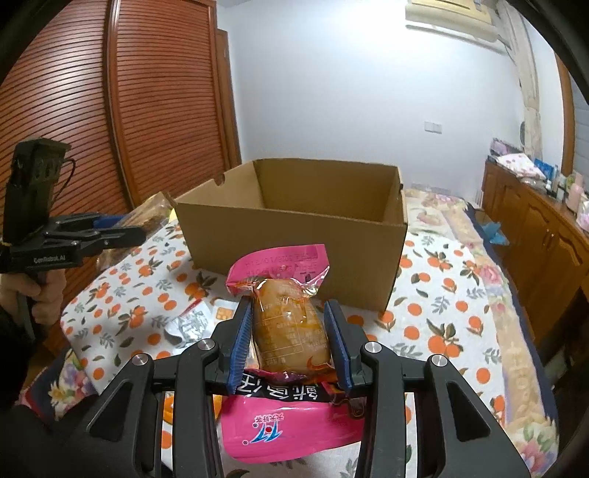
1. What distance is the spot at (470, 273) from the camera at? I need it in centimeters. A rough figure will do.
The spot at (470, 273) sits about 28 cm away.
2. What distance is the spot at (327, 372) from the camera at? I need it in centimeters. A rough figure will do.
The spot at (327, 372) sits about 9 cm away.
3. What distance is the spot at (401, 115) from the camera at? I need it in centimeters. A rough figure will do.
The spot at (401, 115) sits about 158 cm away.
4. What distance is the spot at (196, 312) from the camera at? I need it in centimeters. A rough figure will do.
The spot at (196, 312) sits about 26 cm away.
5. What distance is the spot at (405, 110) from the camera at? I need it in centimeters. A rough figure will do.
The spot at (405, 110) sits about 154 cm away.
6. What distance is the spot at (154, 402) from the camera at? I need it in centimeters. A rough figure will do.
The spot at (154, 402) sits about 5 cm away.
